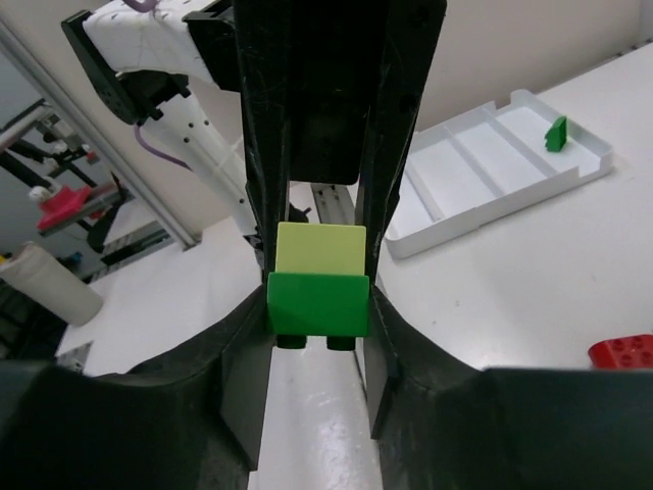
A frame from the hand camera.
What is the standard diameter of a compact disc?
12 centimetres.
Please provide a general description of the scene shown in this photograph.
Black gripper fingers hold a green block and a yellow-green block above a white surface. A white compartmented tray containing a small green piece lies behind them, and a red studded brick is visible at the right. Part of a white and black robotic arm and some other equipment appear in the background on the left.
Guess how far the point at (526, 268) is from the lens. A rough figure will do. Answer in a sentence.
In camera coordinates, the point at (526, 268) has a depth of 515 mm.
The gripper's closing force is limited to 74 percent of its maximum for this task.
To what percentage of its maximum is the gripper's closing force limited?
74 percent.
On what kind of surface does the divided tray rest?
A white tabletop.
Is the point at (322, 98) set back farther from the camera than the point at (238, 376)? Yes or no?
Yes.
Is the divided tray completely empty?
No.
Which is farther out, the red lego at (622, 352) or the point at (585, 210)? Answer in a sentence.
Given the red lego at (622, 352) and the point at (585, 210), the farther one from the lens is the point at (585, 210).
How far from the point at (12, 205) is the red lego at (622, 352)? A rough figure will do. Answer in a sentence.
The Euclidean distance from the red lego at (622, 352) to the point at (12, 205) measures 2846 mm.
